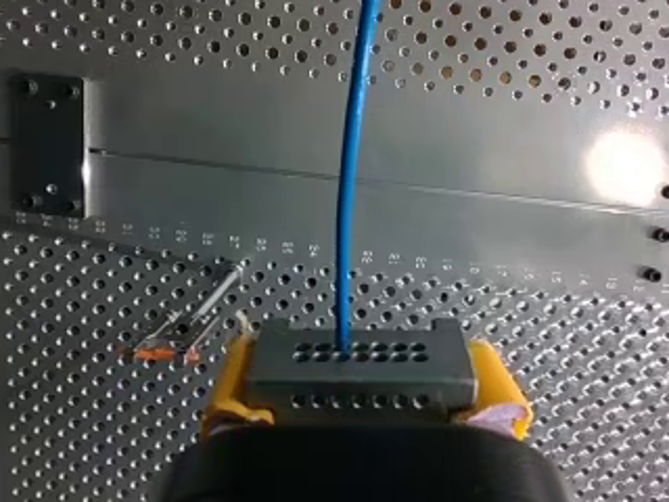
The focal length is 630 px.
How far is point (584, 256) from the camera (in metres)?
0.46

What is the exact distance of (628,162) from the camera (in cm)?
43.8

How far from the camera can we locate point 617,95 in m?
0.43

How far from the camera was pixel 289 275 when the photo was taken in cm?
47.4

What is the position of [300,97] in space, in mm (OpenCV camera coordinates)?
(-24, -107, 444)

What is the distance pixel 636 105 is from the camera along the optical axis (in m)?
0.43

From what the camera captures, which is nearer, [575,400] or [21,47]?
[21,47]

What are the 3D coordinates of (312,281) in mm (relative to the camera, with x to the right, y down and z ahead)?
(-17, 23, 479)

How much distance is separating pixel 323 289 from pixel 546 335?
174 millimetres

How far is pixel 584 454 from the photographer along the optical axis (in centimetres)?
49.1

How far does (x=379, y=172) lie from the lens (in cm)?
45.2

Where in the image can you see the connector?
(366, 356)

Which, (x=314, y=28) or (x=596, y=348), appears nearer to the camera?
(x=314, y=28)

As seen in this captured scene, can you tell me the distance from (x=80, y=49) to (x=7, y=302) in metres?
0.20

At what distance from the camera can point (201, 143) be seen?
457mm

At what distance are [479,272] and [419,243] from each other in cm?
5.0

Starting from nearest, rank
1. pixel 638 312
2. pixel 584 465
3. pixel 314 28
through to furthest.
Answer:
pixel 314 28, pixel 638 312, pixel 584 465

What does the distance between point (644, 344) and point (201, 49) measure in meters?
0.39
